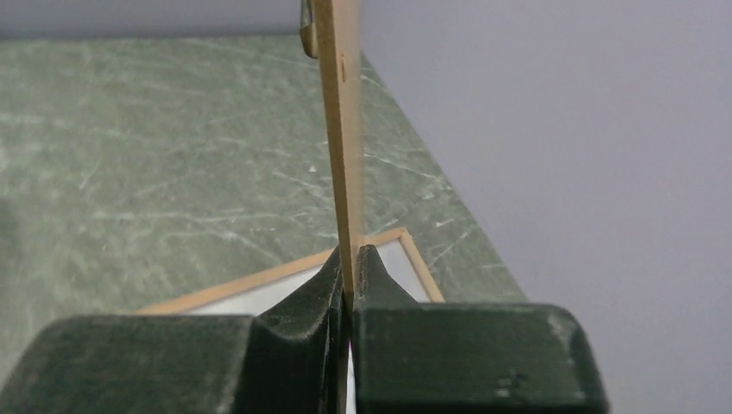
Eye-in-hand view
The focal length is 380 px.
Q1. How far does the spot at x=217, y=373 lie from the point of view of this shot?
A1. 30 millimeters.

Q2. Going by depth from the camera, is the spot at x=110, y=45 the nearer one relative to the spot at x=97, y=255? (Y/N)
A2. N.

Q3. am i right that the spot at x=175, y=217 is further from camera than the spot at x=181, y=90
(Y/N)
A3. N.

